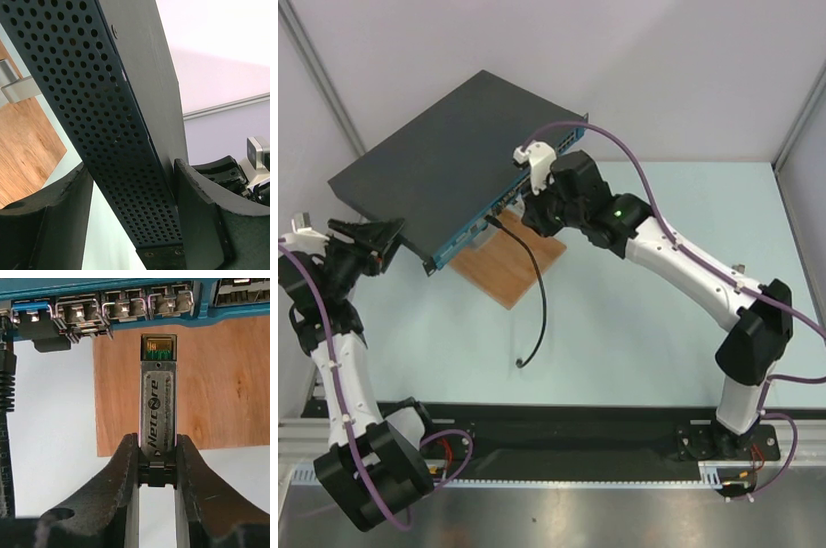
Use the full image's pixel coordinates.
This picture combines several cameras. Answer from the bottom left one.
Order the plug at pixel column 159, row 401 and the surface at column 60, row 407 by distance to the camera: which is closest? plug at pixel column 159, row 401
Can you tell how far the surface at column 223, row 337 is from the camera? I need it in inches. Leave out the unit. 17.0
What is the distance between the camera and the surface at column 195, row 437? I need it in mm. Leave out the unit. 416
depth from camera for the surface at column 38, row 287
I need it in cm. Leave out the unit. 10.4
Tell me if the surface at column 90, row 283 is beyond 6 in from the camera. Nope.
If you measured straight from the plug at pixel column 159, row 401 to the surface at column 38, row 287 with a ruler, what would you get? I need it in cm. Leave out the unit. 6.0
